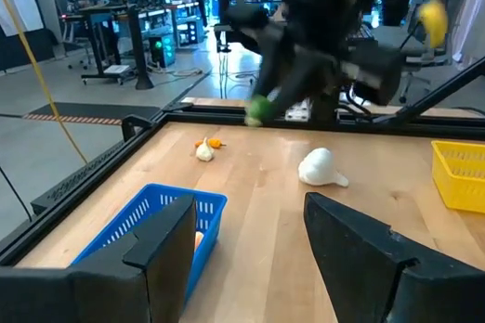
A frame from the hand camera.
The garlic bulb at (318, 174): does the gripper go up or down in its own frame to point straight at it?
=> down
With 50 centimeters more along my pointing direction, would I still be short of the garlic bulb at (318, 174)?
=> no
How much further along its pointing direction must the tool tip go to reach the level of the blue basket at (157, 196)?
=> 25.9 centimeters
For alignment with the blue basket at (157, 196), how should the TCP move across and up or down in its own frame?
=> 9.9 centimeters to the left, 12.6 centimeters down
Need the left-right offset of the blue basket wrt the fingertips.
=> 9.9 centimeters to the left
